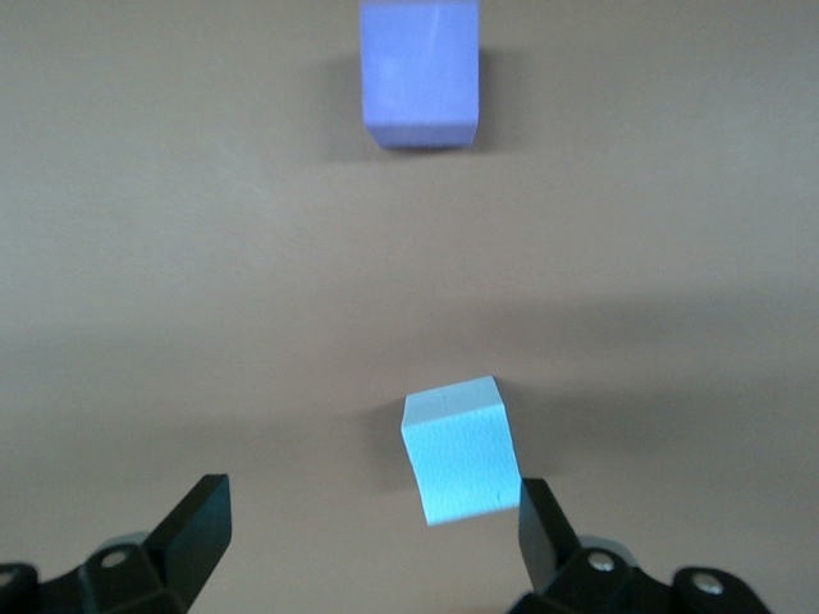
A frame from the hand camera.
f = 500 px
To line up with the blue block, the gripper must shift right.
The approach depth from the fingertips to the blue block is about 4.3 in.
